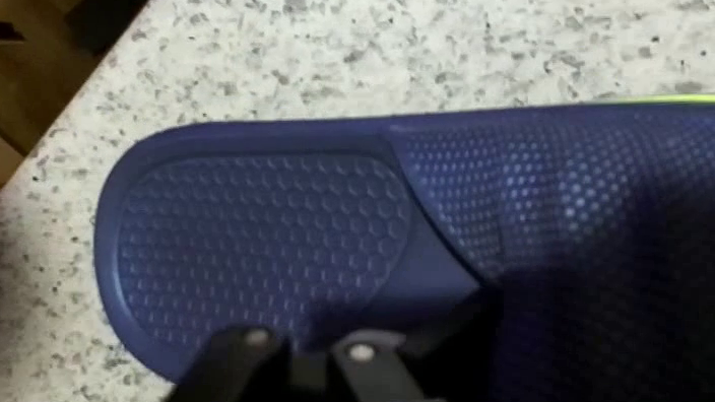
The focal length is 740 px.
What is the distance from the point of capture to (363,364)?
4.70 inches

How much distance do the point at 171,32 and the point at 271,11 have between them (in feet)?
0.13

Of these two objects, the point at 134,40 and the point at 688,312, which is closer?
the point at 688,312

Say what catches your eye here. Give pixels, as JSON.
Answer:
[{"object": "held slipper", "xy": [260, 242]}]

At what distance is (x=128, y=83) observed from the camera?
0.30 m

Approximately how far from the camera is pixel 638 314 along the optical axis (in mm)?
141

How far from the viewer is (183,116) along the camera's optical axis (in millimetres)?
300

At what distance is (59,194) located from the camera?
0.31 m

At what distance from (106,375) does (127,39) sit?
14.6 centimetres

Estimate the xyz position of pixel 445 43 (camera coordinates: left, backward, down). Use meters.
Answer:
(-0.033, -0.287, -0.060)

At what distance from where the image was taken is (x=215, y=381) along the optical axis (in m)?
0.12

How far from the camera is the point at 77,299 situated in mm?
320

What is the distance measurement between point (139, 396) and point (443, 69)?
7.63 inches

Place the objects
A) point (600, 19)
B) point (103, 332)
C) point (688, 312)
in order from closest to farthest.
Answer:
1. point (688, 312)
2. point (600, 19)
3. point (103, 332)

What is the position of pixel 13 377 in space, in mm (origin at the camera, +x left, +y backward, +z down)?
(154, -330, 79)

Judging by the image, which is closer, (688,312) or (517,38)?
(688,312)

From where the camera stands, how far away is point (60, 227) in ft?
1.03
